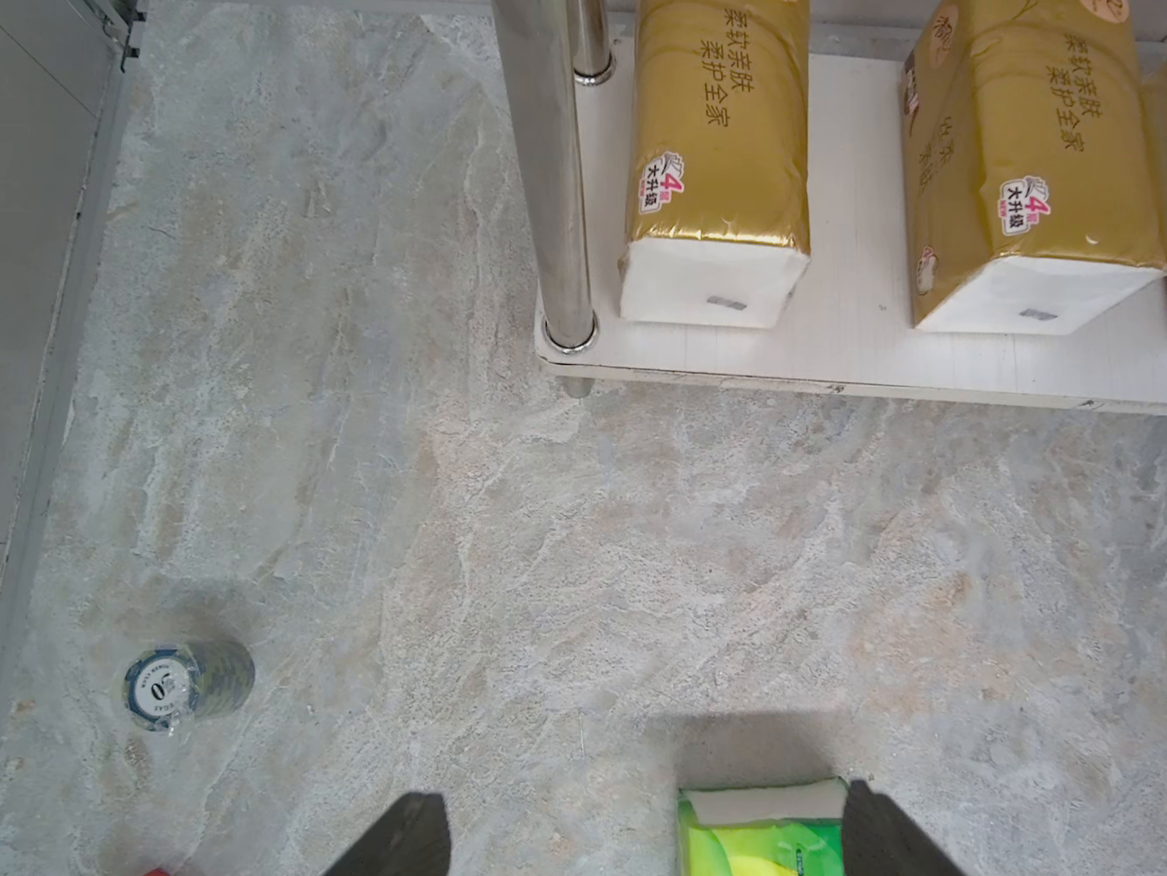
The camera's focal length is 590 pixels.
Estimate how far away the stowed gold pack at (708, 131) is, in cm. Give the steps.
Physical span ~ 7.5 cm
Endpoints: (635, 127), (806, 137)
Apparent span = sqrt((806 - 635)**2 + (137 - 127)**2) = 171 px
Distance = focal length * physical span / apparent span = 590 * 7.5 / 171 = 25.9 cm
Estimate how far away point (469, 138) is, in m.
0.404
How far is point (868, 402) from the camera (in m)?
0.380
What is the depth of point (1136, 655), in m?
0.358
